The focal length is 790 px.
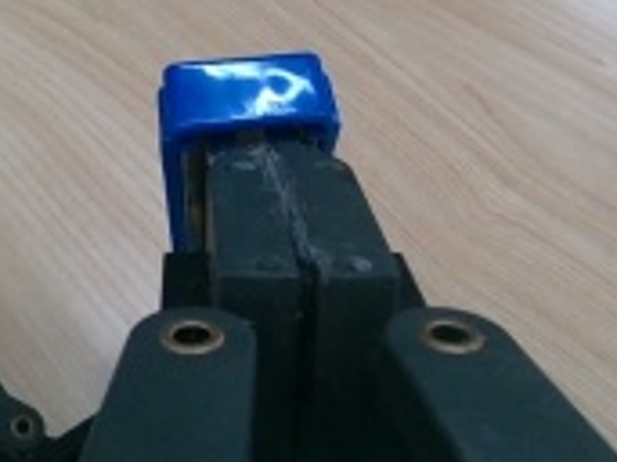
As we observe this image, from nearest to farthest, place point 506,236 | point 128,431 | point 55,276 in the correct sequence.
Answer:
1. point 128,431
2. point 55,276
3. point 506,236

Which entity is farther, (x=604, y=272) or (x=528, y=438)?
(x=604, y=272)

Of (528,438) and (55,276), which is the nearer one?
(528,438)

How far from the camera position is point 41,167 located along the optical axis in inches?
10.71

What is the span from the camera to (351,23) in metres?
0.341

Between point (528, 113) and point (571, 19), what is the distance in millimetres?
72

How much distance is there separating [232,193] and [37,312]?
0.526 feet

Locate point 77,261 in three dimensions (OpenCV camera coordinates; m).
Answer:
(-0.074, 0.010, 0.247)

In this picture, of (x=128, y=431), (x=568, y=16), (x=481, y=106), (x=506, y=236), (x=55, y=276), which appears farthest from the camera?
(x=568, y=16)

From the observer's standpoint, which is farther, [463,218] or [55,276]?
[463,218]

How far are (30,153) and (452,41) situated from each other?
18.0 centimetres

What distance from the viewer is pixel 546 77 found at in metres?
0.323

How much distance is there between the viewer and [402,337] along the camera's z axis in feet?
0.249

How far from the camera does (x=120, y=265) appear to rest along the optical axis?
0.247 m

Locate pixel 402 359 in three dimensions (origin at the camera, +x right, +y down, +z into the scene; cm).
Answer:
(0.8, 1.1, 7.3)

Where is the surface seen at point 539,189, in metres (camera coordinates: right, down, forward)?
(0.078, -0.015, 0.281)

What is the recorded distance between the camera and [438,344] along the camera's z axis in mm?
75

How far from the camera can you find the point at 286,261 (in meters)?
0.082

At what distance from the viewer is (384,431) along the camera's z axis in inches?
3.11

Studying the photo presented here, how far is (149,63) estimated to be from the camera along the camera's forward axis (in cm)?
31.5

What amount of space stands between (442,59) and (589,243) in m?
0.103

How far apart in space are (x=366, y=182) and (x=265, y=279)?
7.95 inches
